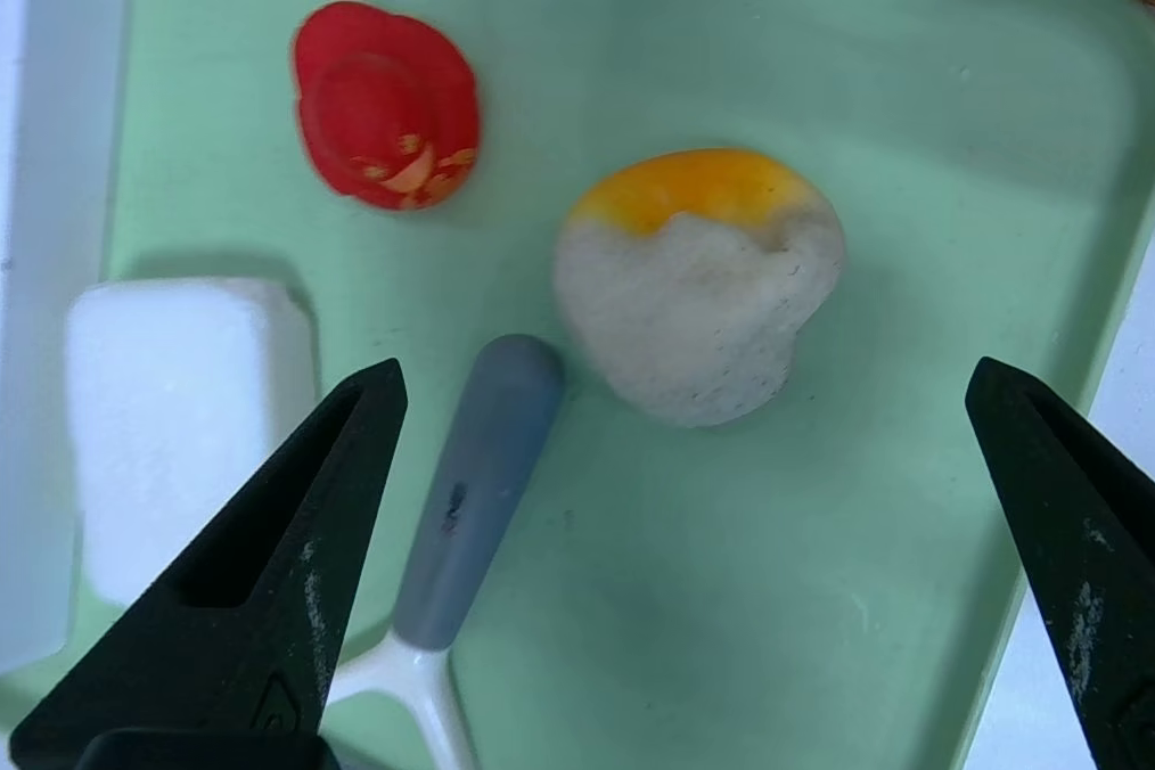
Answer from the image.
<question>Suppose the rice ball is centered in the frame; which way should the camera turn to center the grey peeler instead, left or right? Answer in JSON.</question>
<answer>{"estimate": "left"}</answer>
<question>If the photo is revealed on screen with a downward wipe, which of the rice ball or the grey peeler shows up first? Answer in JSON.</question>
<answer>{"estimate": "the rice ball"}</answer>
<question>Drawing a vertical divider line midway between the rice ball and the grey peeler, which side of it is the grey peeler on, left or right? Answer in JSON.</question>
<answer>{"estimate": "left"}</answer>
